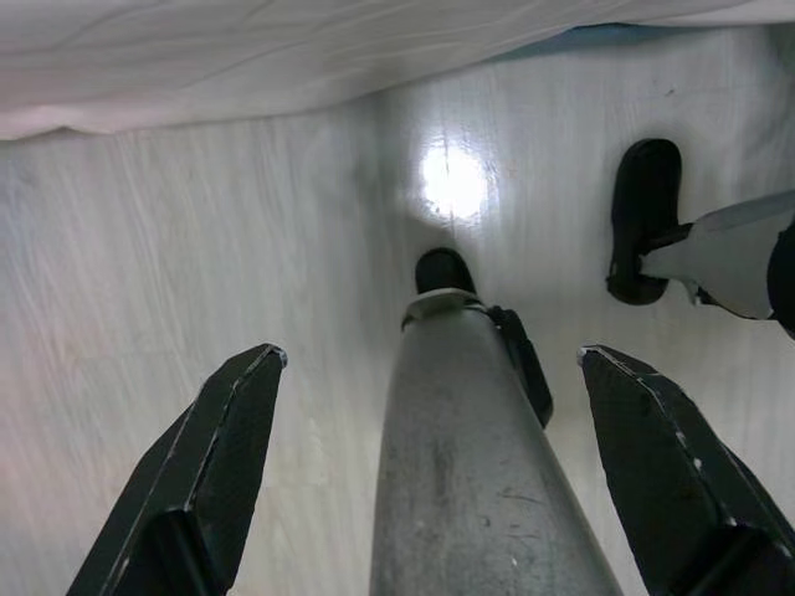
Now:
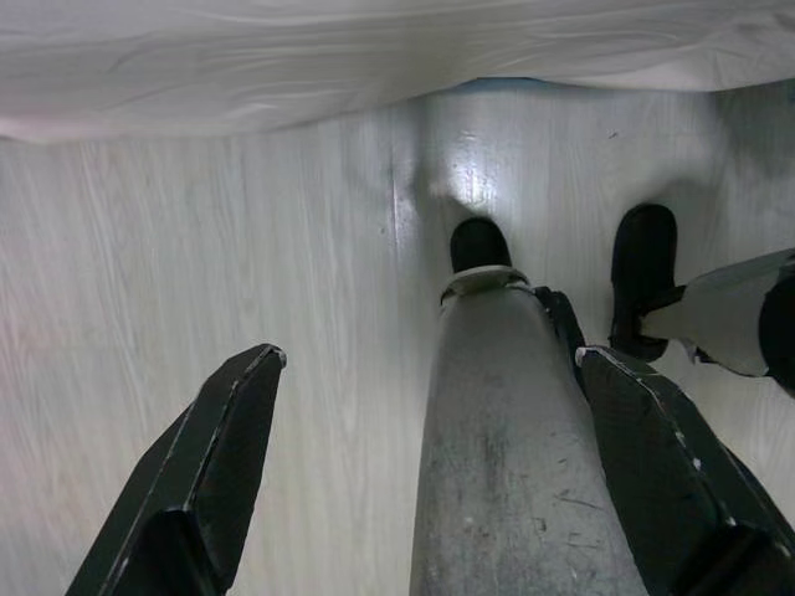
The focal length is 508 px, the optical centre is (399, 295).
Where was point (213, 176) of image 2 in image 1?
[258, 165]
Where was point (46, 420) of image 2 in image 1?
[97, 430]
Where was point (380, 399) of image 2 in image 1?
hidden
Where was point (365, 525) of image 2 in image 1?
hidden
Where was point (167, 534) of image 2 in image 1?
on the gripper
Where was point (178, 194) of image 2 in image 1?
[222, 186]
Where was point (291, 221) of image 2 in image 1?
[342, 206]
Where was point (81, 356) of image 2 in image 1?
[130, 363]
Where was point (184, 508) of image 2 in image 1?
on the gripper
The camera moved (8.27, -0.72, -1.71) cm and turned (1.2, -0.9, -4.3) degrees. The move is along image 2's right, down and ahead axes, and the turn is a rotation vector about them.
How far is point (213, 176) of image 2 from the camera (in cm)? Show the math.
Match in image 1: (258, 165)
Lens distortion: small
Corrected for the turn = (258, 165) rotated by (-1.2, 0.9, 4.3) degrees = (277, 167)
Disparity in x = 277 - 213 = 64 px
Pixels from centre = 277 - 399 = -122 px
Depth = (focal length × move right - pixels from centre × move ahead) / disparity = (508 × 8.27 - (-122) × (-1.71)) / 64 = (4201.16 - 208.62) / 64 = 3992.54 / 64 = 62.4 cm
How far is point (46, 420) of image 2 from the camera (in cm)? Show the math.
Match in image 1: (97, 430)
Lens distortion: small
Corrected for the turn = (97, 430) rotated by (-1.2, 0.9, 4.3) degrees = (97, 417)
Disparity in x = 97 - 46 = 51 px
Pixels from centre = 97 - 399 = -302 px
Depth = (focal length × move right - pixels from centre × move ahead) / disparity = (508 × 8.27 - (-302) × (-1.71)) / 51 = (4201.16 - 516.42) / 51 = 3684.74 / 51 = 72.2 cm
